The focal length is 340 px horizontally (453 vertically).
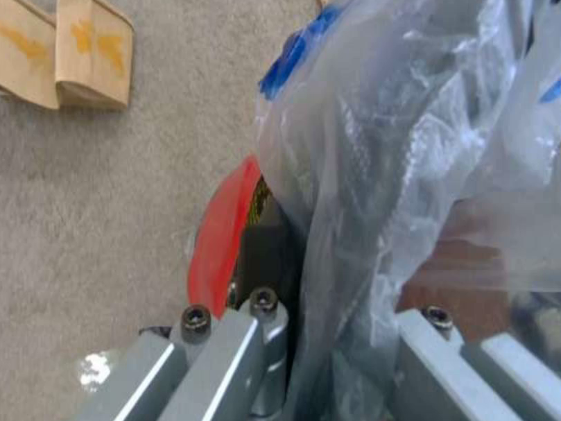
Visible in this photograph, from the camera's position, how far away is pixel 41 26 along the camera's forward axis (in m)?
0.33

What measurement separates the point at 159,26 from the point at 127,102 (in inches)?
3.46

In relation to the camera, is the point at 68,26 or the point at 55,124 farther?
the point at 55,124

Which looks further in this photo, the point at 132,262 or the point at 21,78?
the point at 132,262

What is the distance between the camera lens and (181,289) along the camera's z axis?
0.39 metres

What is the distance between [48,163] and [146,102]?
0.12 m

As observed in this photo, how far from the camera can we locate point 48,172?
354 mm

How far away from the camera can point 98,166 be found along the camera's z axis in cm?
37.0

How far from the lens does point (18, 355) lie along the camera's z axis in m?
0.33

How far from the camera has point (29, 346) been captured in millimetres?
333

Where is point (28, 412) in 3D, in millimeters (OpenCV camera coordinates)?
(-260, 156, 327)

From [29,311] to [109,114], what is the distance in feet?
0.59

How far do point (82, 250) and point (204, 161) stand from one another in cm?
15.6

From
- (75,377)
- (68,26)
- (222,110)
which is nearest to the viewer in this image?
(68,26)

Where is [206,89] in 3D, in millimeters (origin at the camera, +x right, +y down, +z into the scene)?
(-92, -112, 415)

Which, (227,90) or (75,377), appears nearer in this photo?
(75,377)

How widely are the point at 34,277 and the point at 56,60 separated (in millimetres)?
174

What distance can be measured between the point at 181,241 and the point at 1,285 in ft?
0.61

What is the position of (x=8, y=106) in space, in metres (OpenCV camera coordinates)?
(-0.295, -0.085, 0.348)

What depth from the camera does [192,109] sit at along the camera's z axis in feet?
1.34

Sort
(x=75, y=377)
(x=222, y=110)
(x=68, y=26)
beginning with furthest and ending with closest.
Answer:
(x=222, y=110) > (x=75, y=377) > (x=68, y=26)

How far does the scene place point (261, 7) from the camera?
17.59 inches

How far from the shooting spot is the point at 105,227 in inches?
14.42
